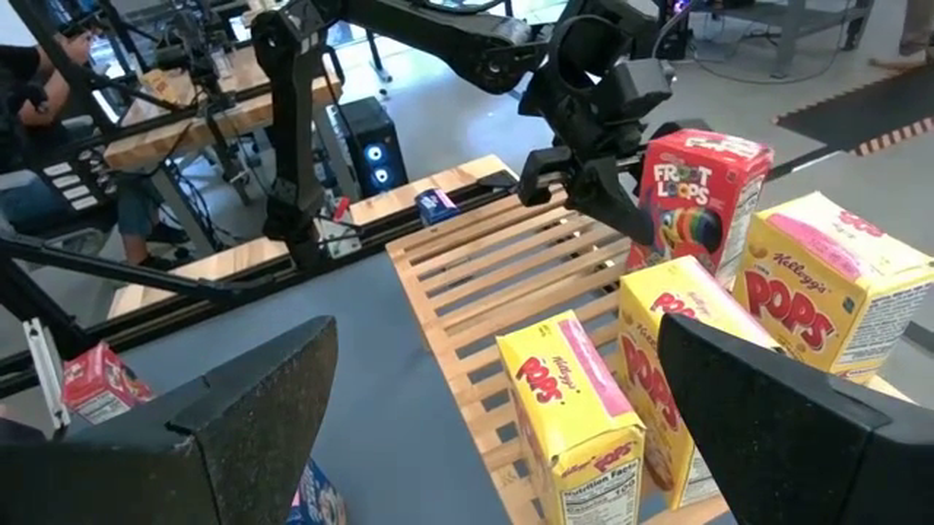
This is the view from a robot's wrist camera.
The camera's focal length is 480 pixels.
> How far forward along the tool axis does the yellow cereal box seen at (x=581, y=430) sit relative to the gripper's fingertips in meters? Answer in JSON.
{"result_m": 0.057}
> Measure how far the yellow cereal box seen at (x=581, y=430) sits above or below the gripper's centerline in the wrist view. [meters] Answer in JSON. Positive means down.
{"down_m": 0.074}
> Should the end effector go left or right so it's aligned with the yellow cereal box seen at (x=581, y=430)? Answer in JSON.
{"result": "right"}
